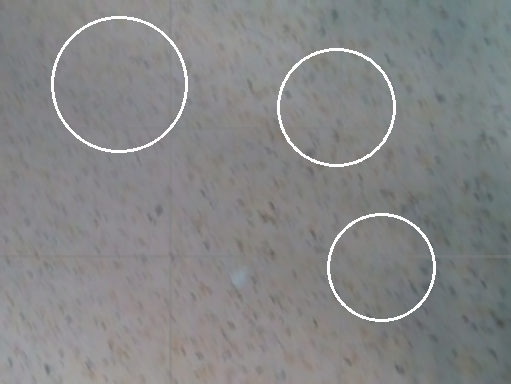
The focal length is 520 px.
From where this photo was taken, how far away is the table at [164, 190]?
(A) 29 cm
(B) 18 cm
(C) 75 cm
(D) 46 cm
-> (A) 29 cm
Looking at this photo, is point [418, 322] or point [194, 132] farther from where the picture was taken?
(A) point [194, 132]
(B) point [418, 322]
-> (A) point [194, 132]
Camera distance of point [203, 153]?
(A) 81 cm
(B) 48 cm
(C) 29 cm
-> (C) 29 cm
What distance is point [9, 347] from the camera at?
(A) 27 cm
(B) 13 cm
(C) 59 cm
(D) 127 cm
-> (A) 27 cm
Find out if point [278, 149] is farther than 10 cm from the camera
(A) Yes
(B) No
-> (A) Yes
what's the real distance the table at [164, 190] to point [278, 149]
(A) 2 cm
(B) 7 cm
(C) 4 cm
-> (B) 7 cm
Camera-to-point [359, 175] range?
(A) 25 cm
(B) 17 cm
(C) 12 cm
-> (A) 25 cm
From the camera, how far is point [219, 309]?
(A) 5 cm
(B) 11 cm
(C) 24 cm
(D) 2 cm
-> (C) 24 cm
